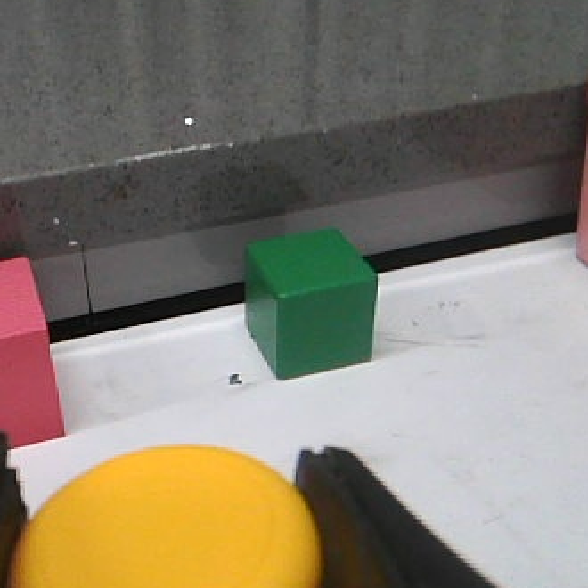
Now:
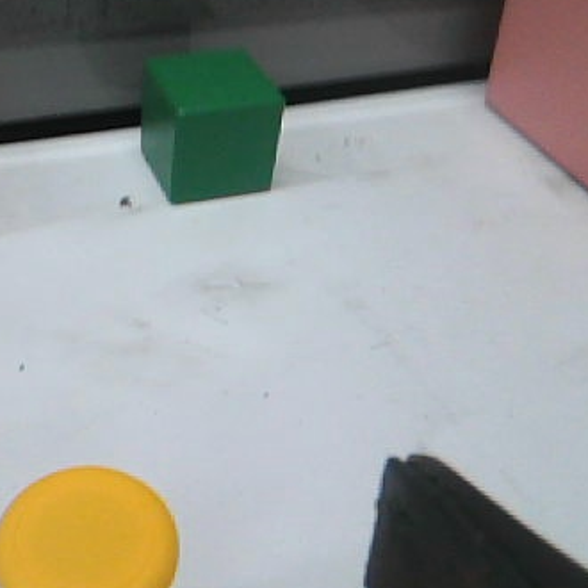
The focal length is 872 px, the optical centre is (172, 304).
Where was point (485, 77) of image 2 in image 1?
[573, 231]
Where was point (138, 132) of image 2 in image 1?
[242, 309]
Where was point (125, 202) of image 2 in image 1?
[235, 379]
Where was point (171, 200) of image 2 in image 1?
[278, 375]
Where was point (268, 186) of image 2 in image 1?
[368, 357]
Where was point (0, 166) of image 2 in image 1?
[119, 347]
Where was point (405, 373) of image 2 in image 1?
[520, 545]
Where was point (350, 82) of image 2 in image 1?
[440, 245]
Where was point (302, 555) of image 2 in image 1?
out of view
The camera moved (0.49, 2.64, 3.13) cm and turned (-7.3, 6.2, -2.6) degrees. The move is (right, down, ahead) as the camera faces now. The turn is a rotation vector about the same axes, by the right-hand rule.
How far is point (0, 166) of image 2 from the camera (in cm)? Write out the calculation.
Same point in image 1: (119, 347)
Lens distortion: small
With the camera's turn undone = (119, 347) rotated by (7.3, -6.2, 2.6) degrees = (24, 231)
Shift in y = 231 − 166 = 65 px
Pixels from centre = 231 − 304 = -73 px
Depth = (focal length × move down − pixels from centre × move ahead) ÷ shift = (872 × 2.64 − (-73) × 3.13) ÷ 65 = (2302.08 − (-228.49)) ÷ 65 = 2530.57 ÷ 65 = 38.9 cm
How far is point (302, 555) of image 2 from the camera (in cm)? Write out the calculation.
Same point in image 1: out of view, so can't triangulate
Depth by eye ≈ 25.8 cm
